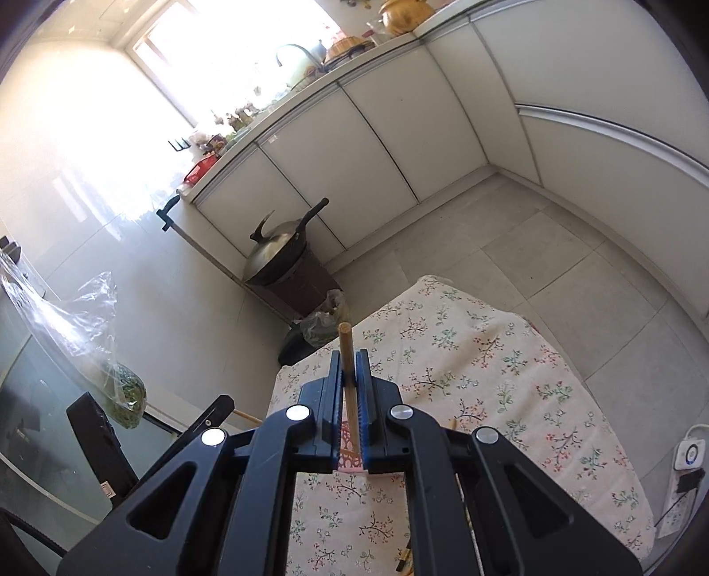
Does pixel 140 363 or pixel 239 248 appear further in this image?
pixel 239 248

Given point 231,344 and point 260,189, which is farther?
point 260,189

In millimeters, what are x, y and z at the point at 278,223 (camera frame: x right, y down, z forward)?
(-309, -301, 1125)

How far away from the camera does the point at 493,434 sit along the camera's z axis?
65 millimetres

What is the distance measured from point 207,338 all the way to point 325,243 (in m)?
0.679

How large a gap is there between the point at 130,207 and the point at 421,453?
1.047 metres

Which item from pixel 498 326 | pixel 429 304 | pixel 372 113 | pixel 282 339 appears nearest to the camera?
pixel 498 326

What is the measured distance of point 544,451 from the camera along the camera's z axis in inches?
8.97

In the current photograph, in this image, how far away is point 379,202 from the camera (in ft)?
3.734

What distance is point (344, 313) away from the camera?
1018 millimetres

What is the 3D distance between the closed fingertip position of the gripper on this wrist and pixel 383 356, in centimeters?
37.8

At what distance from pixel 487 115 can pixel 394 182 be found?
496 millimetres

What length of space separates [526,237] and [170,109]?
205.0 centimetres

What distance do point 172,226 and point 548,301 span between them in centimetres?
112.7

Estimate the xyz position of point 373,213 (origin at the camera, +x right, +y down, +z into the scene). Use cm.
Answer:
(10.2, -34.9, 116.9)

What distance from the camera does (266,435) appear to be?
0.222 feet

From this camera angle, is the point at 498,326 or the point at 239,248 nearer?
the point at 498,326

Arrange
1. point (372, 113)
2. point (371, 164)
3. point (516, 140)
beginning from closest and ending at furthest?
point (516, 140), point (372, 113), point (371, 164)

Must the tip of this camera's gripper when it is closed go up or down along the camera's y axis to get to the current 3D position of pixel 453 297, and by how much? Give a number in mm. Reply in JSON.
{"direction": "up", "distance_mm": 28}

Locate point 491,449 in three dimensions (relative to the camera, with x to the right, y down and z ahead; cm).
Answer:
(3.9, 4.4, 6.0)

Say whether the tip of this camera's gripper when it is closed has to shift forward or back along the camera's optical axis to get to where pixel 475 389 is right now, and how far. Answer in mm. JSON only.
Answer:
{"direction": "forward", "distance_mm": 222}

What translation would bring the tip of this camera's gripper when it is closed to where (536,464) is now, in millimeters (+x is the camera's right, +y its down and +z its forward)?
(226, 172, 95)

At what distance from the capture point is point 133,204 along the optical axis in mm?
695

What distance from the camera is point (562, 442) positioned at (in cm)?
21.9

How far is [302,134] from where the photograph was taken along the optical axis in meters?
0.924

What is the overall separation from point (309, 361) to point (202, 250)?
521 mm

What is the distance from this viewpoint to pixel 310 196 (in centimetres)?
108.4
